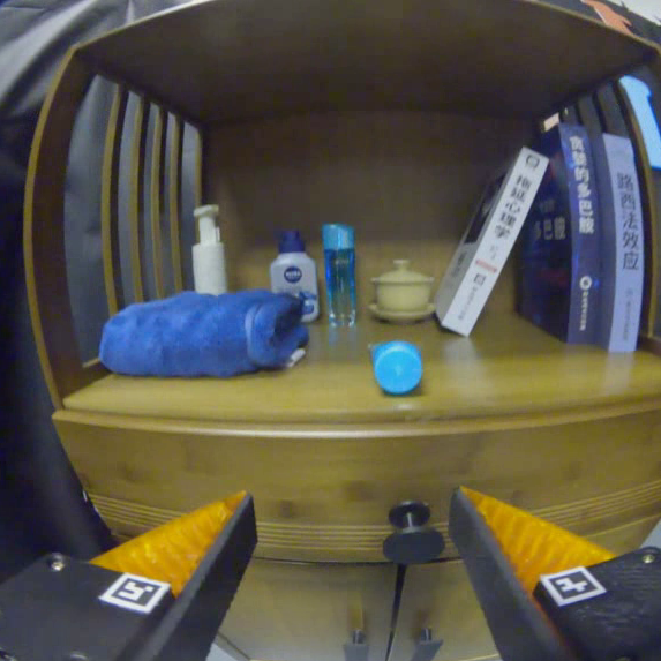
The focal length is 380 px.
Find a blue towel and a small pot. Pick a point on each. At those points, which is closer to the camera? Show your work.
Blue towel: at (195, 333), depth ≈ 27.6 cm
Small pot: at (406, 287), depth ≈ 42.9 cm
Compare the depths: 27.6 < 42.9
Closer to the camera: blue towel
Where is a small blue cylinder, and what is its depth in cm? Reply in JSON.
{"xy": [396, 354], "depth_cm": 23.7}
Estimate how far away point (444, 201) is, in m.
0.50
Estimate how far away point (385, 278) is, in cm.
44.3
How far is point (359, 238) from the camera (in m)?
0.53
